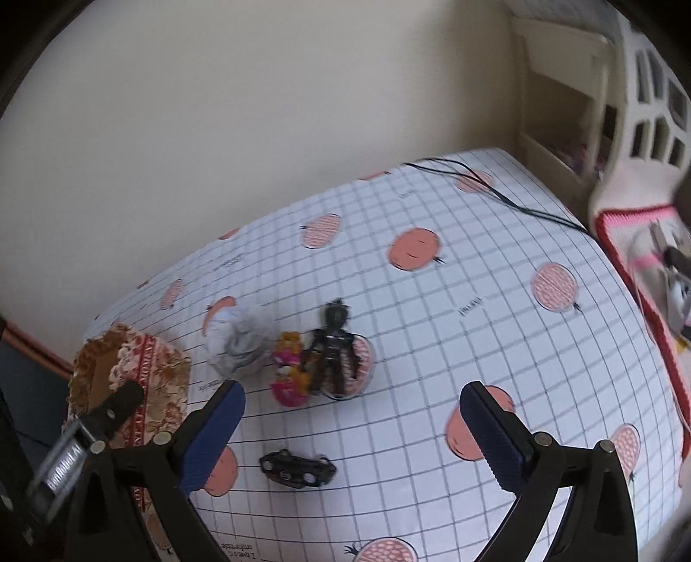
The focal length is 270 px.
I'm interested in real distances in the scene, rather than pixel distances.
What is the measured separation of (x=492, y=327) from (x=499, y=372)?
47 mm

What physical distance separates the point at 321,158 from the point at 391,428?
44.3cm

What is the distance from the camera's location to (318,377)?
0.245 metres

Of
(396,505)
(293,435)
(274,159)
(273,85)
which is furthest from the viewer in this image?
(274,159)

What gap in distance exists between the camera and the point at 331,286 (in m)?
0.309

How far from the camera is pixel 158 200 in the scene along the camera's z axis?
37.8 cm

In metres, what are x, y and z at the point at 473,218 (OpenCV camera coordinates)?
(0.166, -0.107, 0.314)

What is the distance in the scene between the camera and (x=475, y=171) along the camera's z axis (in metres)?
0.362

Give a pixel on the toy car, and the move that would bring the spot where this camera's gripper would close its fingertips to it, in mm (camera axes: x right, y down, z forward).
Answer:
(298, 469), offset (-46, 115, 68)

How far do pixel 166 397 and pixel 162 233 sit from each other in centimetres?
34.7

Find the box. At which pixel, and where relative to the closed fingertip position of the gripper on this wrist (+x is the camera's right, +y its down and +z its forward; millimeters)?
[151,368], offset (-246, 49, 123)

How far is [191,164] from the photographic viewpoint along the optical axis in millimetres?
360

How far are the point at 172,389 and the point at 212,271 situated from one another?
0.668 feet

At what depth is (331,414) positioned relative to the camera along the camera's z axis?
233 mm

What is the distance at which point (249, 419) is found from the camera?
250 millimetres

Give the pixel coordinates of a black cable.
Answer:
[497, 195]

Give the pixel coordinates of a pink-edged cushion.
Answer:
(639, 260)

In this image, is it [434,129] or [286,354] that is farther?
[434,129]

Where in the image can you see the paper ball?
(240, 342)

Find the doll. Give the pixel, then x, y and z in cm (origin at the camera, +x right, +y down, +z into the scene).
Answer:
(290, 376), at (-5.7, 7.5, 24.5)

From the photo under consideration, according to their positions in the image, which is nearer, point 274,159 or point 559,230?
point 559,230

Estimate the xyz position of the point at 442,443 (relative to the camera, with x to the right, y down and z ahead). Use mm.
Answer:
(81, 126, 195)

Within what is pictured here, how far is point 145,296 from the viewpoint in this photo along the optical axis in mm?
446
